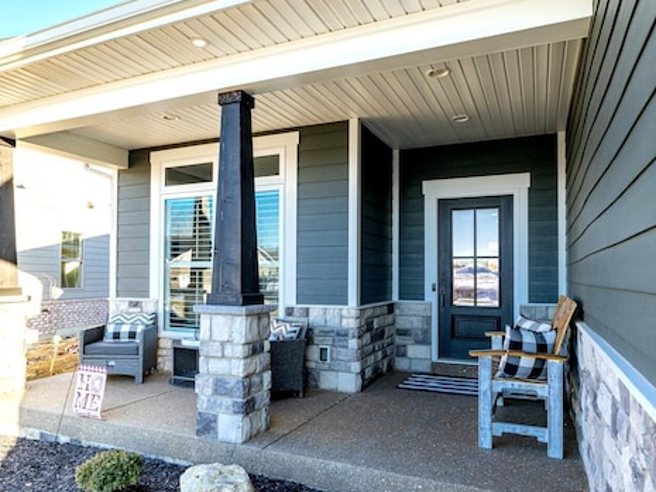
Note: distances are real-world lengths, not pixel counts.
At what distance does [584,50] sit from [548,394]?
2.11 metres

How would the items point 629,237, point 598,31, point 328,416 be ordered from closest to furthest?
1. point 629,237
2. point 598,31
3. point 328,416

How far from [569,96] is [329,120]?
2.13m

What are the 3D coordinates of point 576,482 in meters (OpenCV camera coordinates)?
(1.30, 1.25, 2.57)

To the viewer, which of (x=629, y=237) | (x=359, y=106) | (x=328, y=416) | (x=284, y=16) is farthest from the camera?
(x=359, y=106)

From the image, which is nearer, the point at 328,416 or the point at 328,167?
the point at 328,416

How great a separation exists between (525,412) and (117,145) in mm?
5212

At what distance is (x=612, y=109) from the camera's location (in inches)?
77.1

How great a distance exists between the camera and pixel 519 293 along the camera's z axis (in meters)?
5.35

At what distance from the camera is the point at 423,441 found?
128 inches

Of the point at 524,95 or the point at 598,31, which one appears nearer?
the point at 598,31

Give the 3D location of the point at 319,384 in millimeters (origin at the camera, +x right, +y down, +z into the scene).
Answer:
(-90, 1399, 4854)

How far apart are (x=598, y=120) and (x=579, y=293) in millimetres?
1525

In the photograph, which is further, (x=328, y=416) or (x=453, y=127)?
(x=453, y=127)

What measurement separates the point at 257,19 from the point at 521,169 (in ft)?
11.9

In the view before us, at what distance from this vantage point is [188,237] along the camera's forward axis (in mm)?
5687

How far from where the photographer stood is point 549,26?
2685mm

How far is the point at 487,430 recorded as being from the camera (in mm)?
3125

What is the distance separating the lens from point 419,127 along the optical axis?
5.16m

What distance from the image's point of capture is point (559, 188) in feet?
17.2

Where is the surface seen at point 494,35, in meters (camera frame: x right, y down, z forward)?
(0.91, -1.15, 2.77)

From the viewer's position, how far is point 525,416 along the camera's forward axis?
3.86m

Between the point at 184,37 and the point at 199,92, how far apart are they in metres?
0.47
